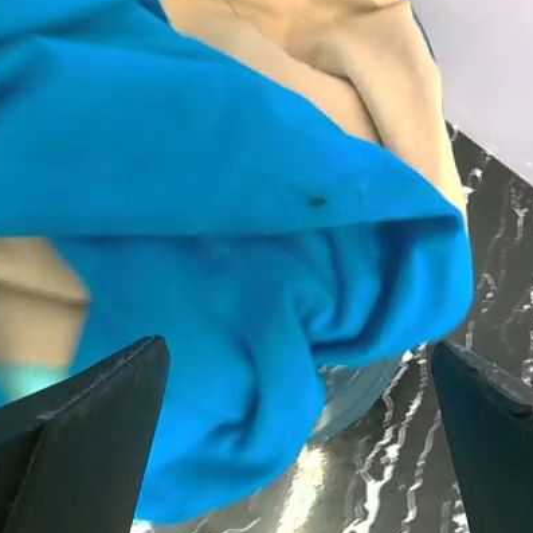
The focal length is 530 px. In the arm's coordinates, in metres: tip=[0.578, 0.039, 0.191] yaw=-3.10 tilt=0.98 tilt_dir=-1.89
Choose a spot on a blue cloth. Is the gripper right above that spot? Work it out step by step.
Blue cloth: at (231, 227)
Going straight down, the gripper lands at: (252, 343)
Error right in the picture ≈ -0.013 m
Error up in the picture ≈ 0.038 m
Picture right, in the arm's axes = (cos(yaw), sin(yaw)) = (cos(-3.10), sin(-3.10)) = (-0.999, -0.042)
Picture up, in the arm's axes = (-sin(yaw), cos(yaw)) = (0.042, -0.999)
Move = error right × picture right + error up × picture up = -0.013 × (-0.999, -0.042) + 0.038 × (0.042, -0.999) = (0.015, -0.037) m
New position = tip + move = (0.578, 0.039) + (0.015, -0.037) = (0.593, 0.002) m
Length of the move = √(0.015² + (-0.037)²) = 0.040 m
Lined up (within 0.02 m)? 0.040 ≥ 0.02, so no
